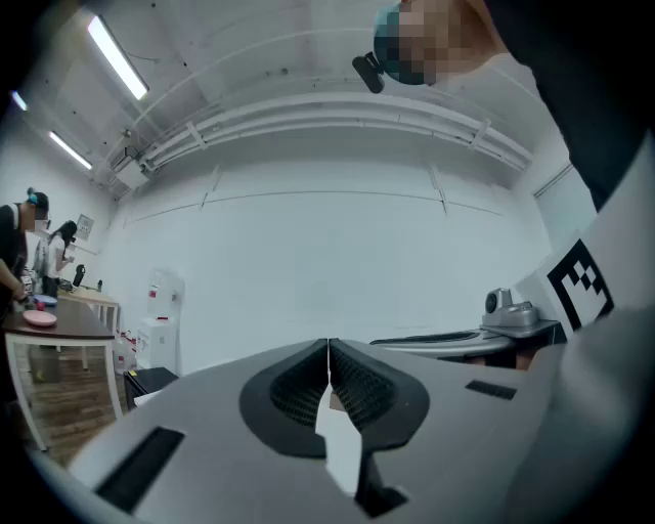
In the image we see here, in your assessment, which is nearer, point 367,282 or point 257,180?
point 367,282

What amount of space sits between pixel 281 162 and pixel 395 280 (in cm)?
157.6

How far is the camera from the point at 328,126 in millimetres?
1171

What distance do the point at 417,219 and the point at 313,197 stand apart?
2.882 feet

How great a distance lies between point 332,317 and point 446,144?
2.38 metres

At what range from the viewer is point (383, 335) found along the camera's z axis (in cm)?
92.5

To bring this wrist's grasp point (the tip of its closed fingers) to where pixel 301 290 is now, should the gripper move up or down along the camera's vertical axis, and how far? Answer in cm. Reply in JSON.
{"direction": "down", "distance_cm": 13.6}

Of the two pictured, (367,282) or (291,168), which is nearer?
(367,282)

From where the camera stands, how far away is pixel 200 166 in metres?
1.62

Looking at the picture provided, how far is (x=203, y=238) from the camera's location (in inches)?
49.12

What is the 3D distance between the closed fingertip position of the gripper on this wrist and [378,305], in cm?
96.0

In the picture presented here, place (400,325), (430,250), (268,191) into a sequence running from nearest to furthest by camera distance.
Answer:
1. (400,325)
2. (430,250)
3. (268,191)

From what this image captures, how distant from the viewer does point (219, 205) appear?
134.1 cm

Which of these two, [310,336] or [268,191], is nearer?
[310,336]

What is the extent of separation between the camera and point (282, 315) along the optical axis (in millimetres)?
1012

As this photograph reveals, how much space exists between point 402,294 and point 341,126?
1543 millimetres

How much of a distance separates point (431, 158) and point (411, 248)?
118.4cm

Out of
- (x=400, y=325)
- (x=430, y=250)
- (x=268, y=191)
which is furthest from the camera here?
(x=268, y=191)

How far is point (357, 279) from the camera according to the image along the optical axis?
3.402 ft

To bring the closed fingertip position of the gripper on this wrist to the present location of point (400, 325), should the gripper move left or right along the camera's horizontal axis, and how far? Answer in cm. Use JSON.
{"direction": "right", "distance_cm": 48.5}

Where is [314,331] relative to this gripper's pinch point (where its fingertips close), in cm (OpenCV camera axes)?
(-8.7, 39.9, 85.9)

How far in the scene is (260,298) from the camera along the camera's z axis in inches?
41.54

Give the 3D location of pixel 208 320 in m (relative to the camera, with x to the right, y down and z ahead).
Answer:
(-0.964, 0.474, 1.034)

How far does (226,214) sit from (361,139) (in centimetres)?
165.1

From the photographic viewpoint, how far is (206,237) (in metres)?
1.25

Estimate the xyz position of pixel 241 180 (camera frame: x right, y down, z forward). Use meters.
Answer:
(-0.912, -0.878, 1.408)

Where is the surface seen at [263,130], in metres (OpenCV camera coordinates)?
(-0.606, -1.276, 1.152)
